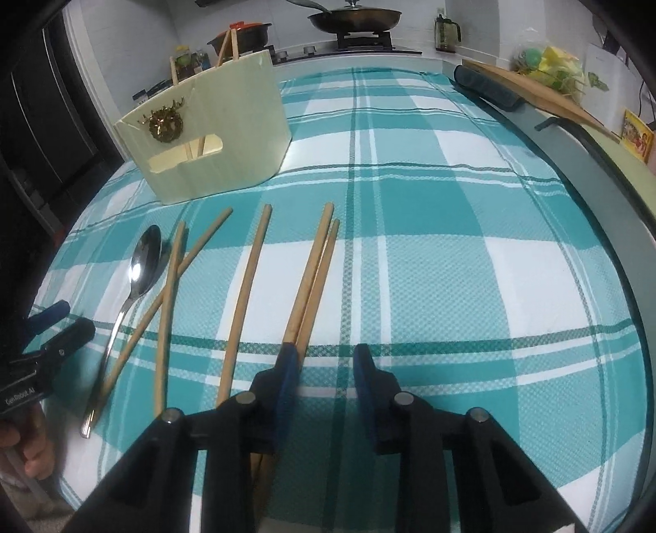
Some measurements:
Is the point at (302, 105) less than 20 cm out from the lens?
no
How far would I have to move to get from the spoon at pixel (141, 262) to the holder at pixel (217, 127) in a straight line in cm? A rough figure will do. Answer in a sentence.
The spoon at pixel (141, 262) and the holder at pixel (217, 127) are 13 cm apart.
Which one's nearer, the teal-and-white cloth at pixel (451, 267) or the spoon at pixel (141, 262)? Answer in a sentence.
In this photo, of the teal-and-white cloth at pixel (451, 267) and the spoon at pixel (141, 262), the one closer to the camera is the teal-and-white cloth.
